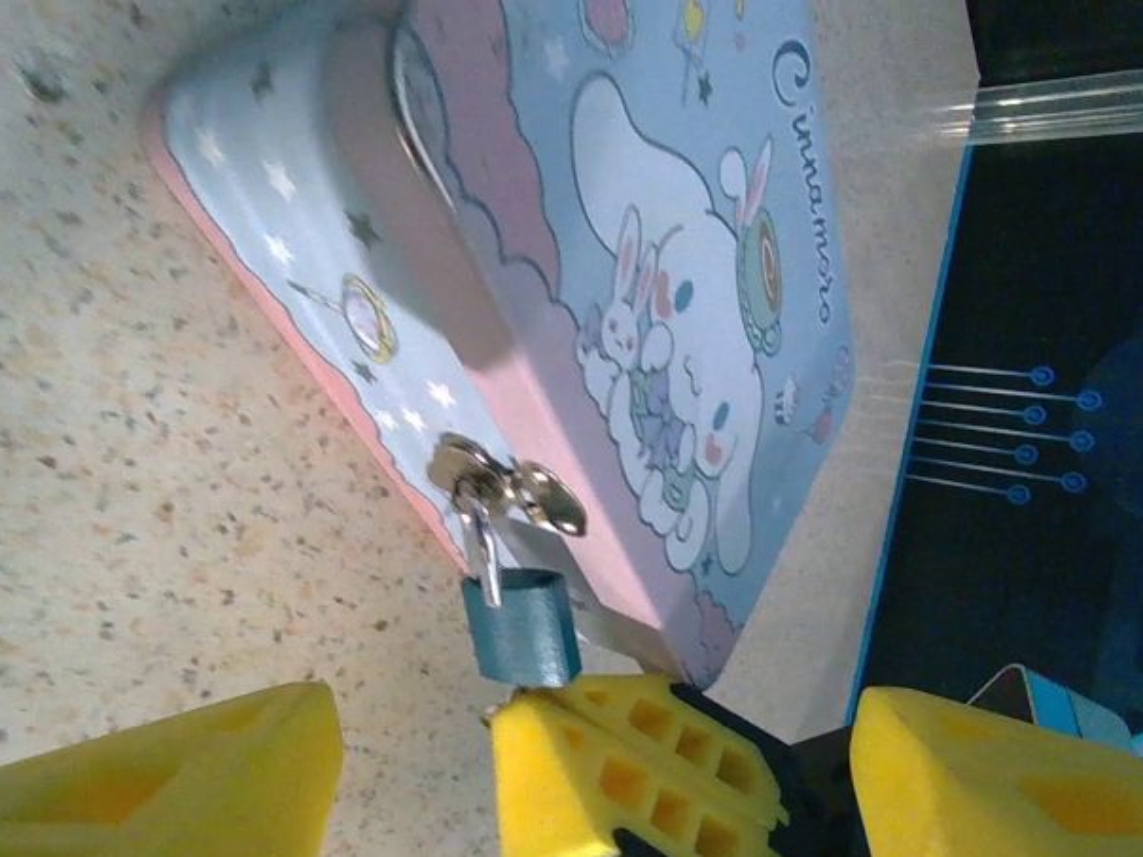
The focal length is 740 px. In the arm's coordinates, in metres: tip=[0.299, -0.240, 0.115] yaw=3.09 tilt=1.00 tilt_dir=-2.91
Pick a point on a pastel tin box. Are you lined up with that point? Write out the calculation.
Pastel tin box: pixel (536, 227)
Going straight down, the gripper lands at: (180, 552)
Error right in the image ~ 0.024 m
Error up in the image ~ 0.061 m
Image right, in the arm's axes = (cos(yaw), sin(yaw)) = (cos(3.09), sin(3.09)) = (-0.999, 0.052)
Image up, in the arm's axes = (-sin(yaw), cos(yaw)) = (-0.052, -0.999)
Move = error right * image right + error up * image up = 0.024 * (-0.999, 0.052) + 0.061 * (-0.052, -0.999) = (-0.027, -0.060) m
Target = tip + move = (0.299, -0.240) + (-0.027, -0.060) = (0.272, -0.300) m
Distance to move = sqrt((-0.027)**2 + (-0.060)**2) = 0.066 m
Lined up (within 0.02 m)? 0.066 >= 0.02, so no
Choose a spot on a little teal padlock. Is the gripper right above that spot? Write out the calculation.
Little teal padlock: pixel (519, 606)
Going straight down, the gripper lands at: (180, 552)
Error right in the image ~ 0.043 m
Error up in the image ~ -0.014 m
Image right, in the arm's axes = (cos(yaw), sin(yaw)) = (cos(3.09), sin(3.09)) = (-0.999, 0.052)
Image up, in the arm's axes = (-sin(yaw), cos(yaw)) = (-0.052, -0.999)
Move = error right * image right + error up * image up = 0.043 * (-0.999, 0.052) + (-0.014) * (-0.052, -0.999) = (-0.042, 0.016) m
Target = tip + move = (0.299, -0.240) + (-0.042, 0.016) = (0.257, -0.224) m
Distance to move = sqrt((-0.042)**2 + 0.016**2) = 0.045 m
Lined up (within 0.02 m)? 0.045 >= 0.02, so no
